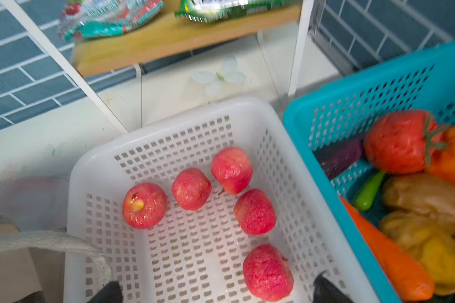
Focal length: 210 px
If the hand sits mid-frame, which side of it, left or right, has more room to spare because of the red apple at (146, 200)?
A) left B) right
B) right
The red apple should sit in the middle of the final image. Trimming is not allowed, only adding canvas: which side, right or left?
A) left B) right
A) left
